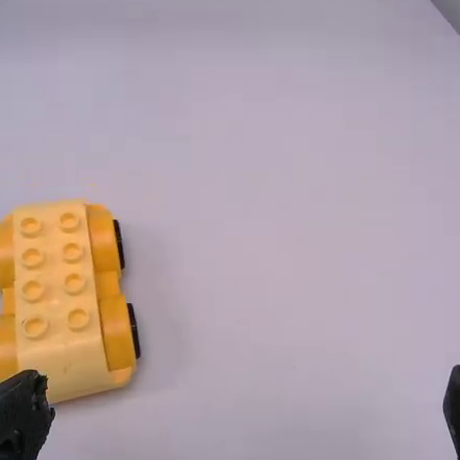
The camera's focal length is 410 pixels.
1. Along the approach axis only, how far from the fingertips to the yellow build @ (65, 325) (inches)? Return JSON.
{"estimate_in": 2.4}
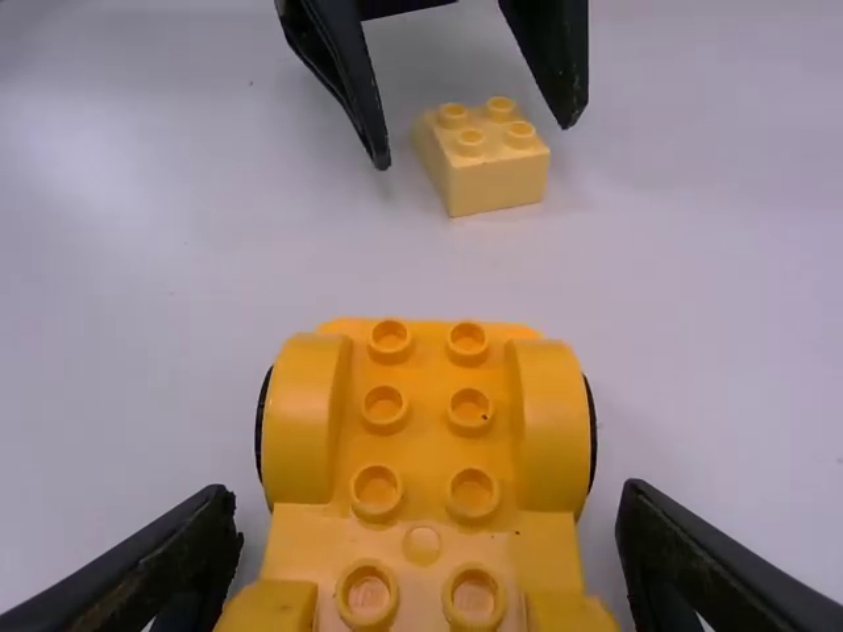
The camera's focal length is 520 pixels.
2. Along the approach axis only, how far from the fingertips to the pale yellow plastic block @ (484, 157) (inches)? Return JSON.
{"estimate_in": 3.7}
